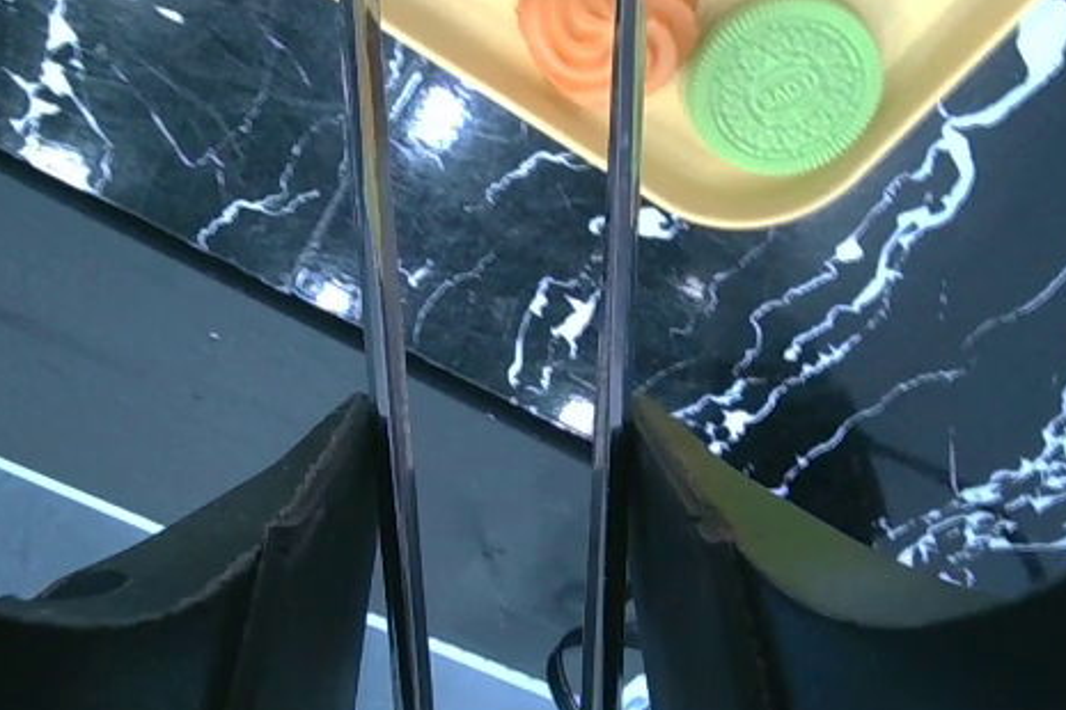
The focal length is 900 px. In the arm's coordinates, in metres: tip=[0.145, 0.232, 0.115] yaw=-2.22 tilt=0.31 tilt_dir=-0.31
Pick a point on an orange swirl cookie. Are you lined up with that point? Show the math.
Orange swirl cookie: at (606, 12)
Where the gripper would land: (544, 148)
Offset right in the image: about 0.014 m
Offset up in the image: about 0.041 m
Image right, in the arm's axes = (cos(yaw), sin(yaw)) = (cos(-2.22), sin(-2.22)) = (-0.605, -0.797)
Image up, in the arm's axes = (-sin(yaw), cos(yaw)) = (0.797, -0.605)
Move = offset right * image right + offset up * image up = 0.014 * (-0.605, -0.797) + 0.041 * (0.797, -0.605) = (0.024, -0.036) m
Target = tip + move = (0.145, 0.232) + (0.024, -0.036) = (0.169, 0.196) m
Length of the move = sqrt(0.024^2 + (-0.036)^2) = 0.043 m
Lined up (within 0.02 m)? 0.043 >= 0.02, so no
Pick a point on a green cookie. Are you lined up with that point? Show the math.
Green cookie: at (785, 81)
Where the gripper would land: (544, 148)
Offset right in the image: about 0.057 m
Offset up in the image: about 0.024 m
Image right, in the arm's axes = (cos(yaw), sin(yaw)) = (cos(-2.22), sin(-2.22)) = (-0.605, -0.797)
Image up, in the arm's axes = (-sin(yaw), cos(yaw)) = (0.797, -0.605)
Move = offset right * image right + offset up * image up = 0.057 * (-0.605, -0.797) + 0.024 * (0.797, -0.605) = (-0.015, -0.060) m
Target = tip + move = (0.145, 0.232) + (-0.015, -0.060) = (0.130, 0.172) m
Length of the move = sqrt((-0.015)^2 + (-0.060)^2) = 0.062 m
Lined up (within 0.02 m)? 0.062 >= 0.02, so no
